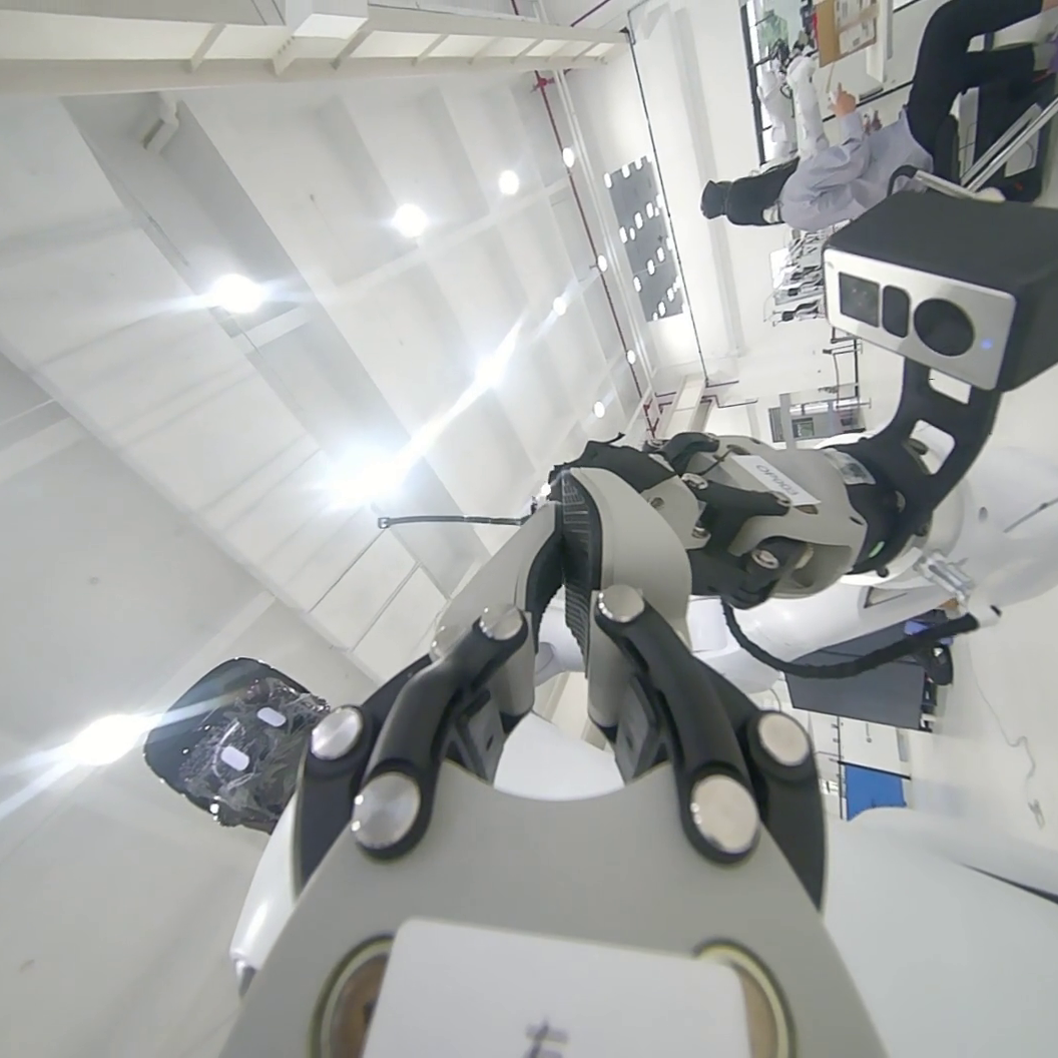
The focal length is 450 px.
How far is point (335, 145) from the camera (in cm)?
481.9
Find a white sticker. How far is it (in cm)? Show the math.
Position in the image: (459, 990)
Opposite edges: (383, 988), (740, 988)
Size in the image = 740 - 383 = 357 px
Real size: about 3.5 cm
Depth = focal length * real size / size in the image = 450 * 3.5 / 357 = 4.4 cm
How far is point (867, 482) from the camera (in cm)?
20.1
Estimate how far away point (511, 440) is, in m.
6.568
